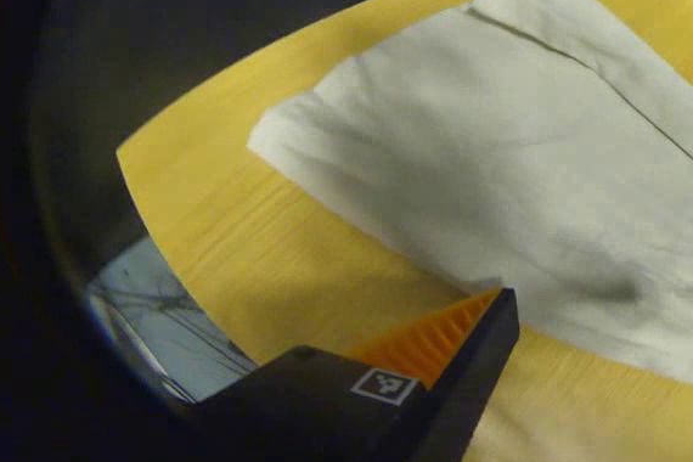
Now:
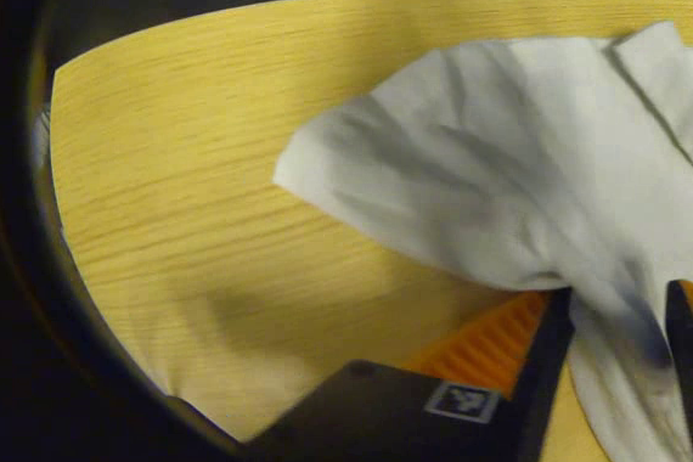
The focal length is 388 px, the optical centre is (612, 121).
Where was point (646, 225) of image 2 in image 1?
[579, 74]
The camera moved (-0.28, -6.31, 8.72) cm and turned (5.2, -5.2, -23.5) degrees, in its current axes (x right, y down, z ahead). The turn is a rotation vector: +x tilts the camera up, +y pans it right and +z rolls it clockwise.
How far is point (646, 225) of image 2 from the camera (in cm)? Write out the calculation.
Same point in image 1: (579, 74)
Lens distortion: too large to triangulate
Depth: about 16.0 cm
